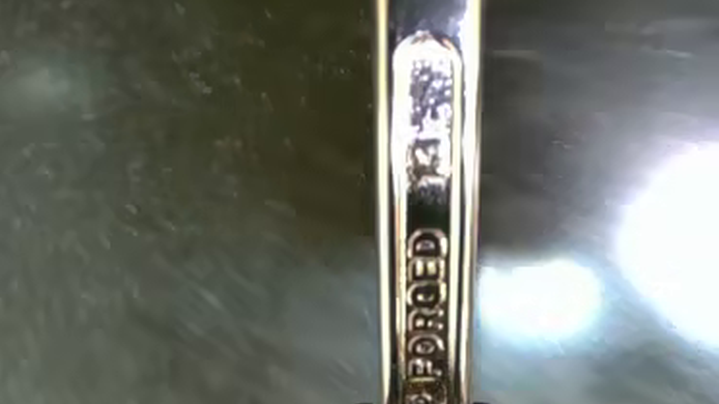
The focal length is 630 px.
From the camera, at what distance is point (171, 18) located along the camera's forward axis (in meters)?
0.155

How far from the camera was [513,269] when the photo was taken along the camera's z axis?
5.93 inches

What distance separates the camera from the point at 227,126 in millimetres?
159

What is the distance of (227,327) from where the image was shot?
17.2 cm

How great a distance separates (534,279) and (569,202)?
0.021 m

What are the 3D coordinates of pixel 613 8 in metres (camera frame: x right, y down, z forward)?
(0.055, -0.042, 0.132)

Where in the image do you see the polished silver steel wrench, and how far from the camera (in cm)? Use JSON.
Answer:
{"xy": [424, 155], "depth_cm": 6.8}

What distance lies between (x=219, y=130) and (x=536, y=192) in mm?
79

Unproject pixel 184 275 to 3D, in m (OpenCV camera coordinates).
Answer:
(-0.046, 0.020, 0.171)

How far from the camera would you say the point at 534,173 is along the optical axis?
14.4cm

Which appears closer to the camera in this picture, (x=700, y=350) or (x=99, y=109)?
(x=700, y=350)

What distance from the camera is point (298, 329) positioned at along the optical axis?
167mm

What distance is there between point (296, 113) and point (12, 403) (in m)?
0.128

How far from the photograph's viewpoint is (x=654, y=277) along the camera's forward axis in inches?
5.63

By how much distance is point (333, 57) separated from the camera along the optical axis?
148mm

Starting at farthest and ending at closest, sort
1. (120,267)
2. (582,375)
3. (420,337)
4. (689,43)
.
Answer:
(120,267) → (582,375) → (689,43) → (420,337)

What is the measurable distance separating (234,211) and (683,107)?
11.0cm

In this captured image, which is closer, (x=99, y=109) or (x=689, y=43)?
(x=689, y=43)
